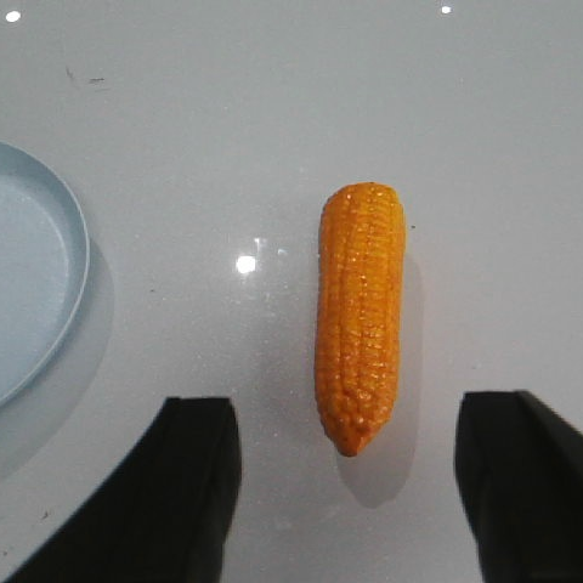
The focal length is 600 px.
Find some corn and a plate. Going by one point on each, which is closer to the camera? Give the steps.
Corn: pixel (363, 219), depth ≈ 29.1 cm
Plate: pixel (17, 227), depth ≈ 35.3 cm
Compare the depths: 29.1 < 35.3
Answer: corn
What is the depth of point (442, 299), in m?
0.32
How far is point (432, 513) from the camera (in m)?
0.27
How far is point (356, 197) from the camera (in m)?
0.30
